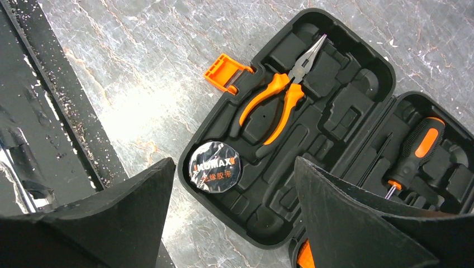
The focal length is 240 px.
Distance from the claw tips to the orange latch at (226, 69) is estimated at 163 millimeters.
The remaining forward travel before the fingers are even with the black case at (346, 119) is 108 millimeters.
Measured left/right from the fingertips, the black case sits 128 millimeters right.
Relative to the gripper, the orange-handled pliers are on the right.
